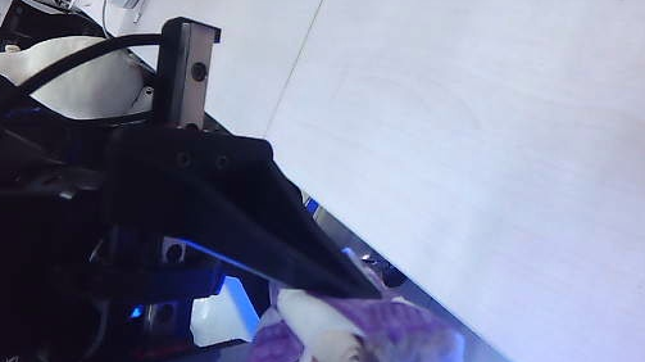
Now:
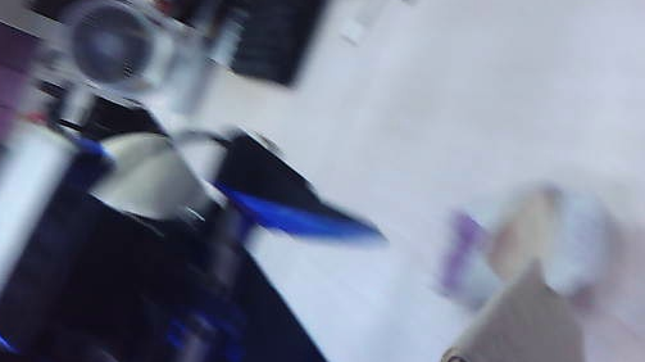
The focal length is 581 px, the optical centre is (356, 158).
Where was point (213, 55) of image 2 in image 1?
out of view
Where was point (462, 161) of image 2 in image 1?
[461, 5]
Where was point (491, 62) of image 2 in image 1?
out of view
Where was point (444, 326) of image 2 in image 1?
[445, 155]
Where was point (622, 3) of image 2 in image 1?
out of view
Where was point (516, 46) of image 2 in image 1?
out of view
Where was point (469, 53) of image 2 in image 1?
out of view
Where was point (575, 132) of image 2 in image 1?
out of view
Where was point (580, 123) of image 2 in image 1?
out of view
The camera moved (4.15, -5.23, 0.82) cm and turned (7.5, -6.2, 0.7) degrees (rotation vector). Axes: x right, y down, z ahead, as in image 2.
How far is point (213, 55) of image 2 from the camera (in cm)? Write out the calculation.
Same point in image 1: out of view, so can't triangulate
Depth: about 138.5 cm
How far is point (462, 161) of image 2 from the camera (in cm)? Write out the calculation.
Same point in image 1: (461, 5)
Lens distortion: small
Without the rotation = (461, 5) rotated by (-7.5, 6.2, -0.7) degrees = (523, 80)
Disparity in y = 80 - 161 = -81 px
Pixels from centre = 80 - 158 = -78 px
Depth = (focal length * move down - pixels from centre * move ahead) / disparity = (581 * (-5.23) - (-78) * 0.82) / (-81) = (-3038.63 - (-63.96)) / (-81) = -2974.67 / (-81) = 36.7 cm
